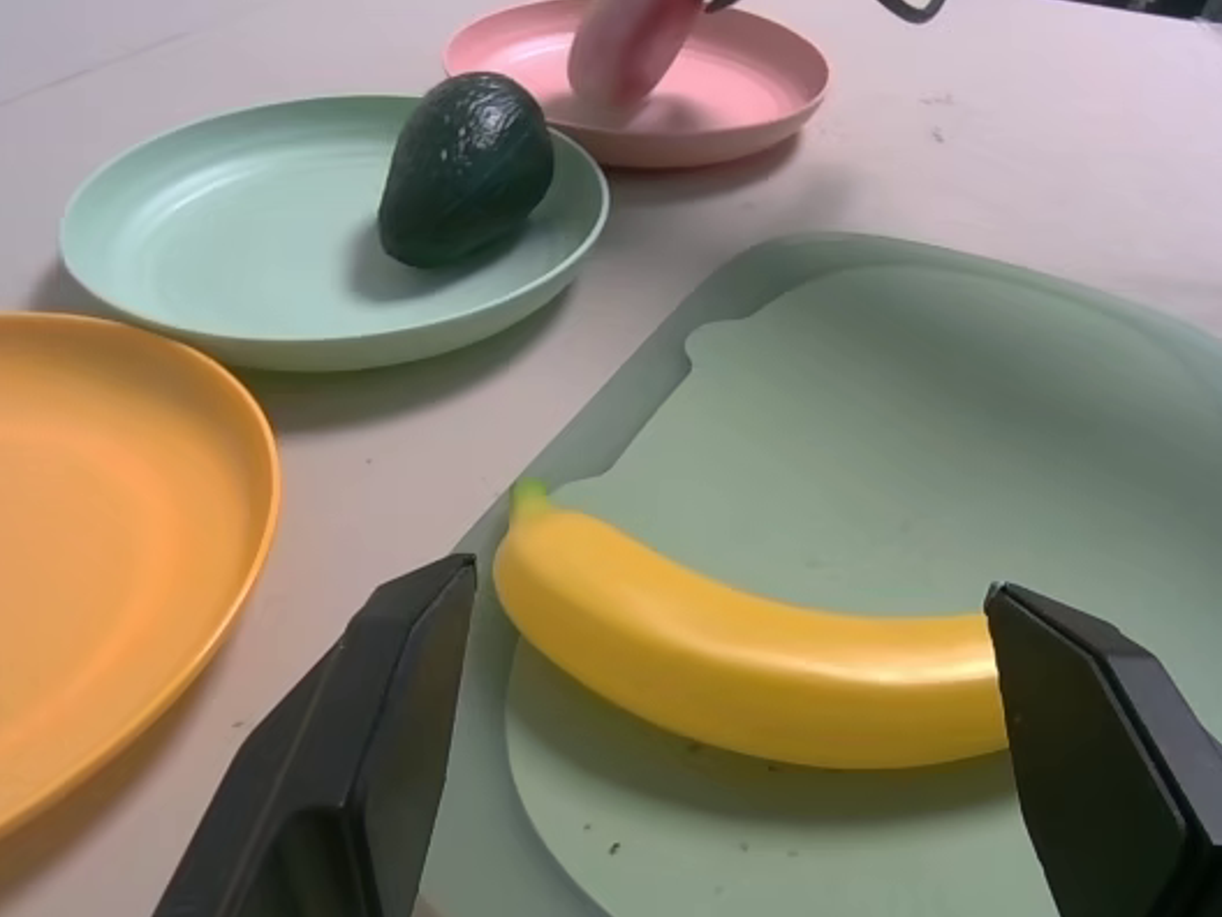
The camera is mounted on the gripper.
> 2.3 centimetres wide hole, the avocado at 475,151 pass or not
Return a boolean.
false
